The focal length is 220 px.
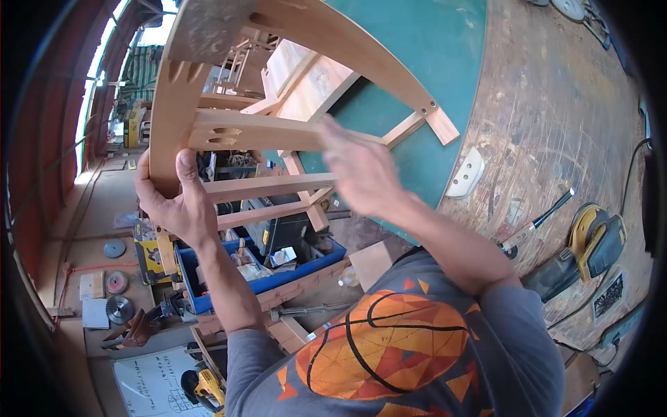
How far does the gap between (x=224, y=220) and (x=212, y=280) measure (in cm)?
20.1

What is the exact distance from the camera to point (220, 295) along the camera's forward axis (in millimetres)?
273

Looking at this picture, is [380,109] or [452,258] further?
[380,109]

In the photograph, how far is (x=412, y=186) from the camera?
0.431 m

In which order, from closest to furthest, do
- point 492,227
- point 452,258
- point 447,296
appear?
point 452,258 < point 447,296 < point 492,227

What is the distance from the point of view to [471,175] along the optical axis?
37.0 cm

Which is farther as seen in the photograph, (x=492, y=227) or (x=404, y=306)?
(x=492, y=227)

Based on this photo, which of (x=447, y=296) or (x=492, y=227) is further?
(x=492, y=227)

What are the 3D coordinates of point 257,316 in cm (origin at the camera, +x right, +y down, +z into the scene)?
(-13.7, 20.1, 33.0)

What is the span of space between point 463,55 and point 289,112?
0.484 metres

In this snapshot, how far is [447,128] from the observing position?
1.134 ft

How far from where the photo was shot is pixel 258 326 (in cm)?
32.7

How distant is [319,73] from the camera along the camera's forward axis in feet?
1.574

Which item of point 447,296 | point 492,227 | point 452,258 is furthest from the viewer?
point 492,227

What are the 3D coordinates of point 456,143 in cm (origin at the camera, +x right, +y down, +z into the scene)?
(24.0, -11.9, 35.7)

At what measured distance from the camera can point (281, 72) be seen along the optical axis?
0.642 metres

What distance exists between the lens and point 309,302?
1.350 m

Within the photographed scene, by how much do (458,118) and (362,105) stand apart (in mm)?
238

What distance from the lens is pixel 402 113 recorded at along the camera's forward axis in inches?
17.01

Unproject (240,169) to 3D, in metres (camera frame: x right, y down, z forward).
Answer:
(-1.069, -0.405, 2.266)

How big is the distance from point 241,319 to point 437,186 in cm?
44.0

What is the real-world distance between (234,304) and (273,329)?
40.38 inches

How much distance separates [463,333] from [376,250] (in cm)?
113.9
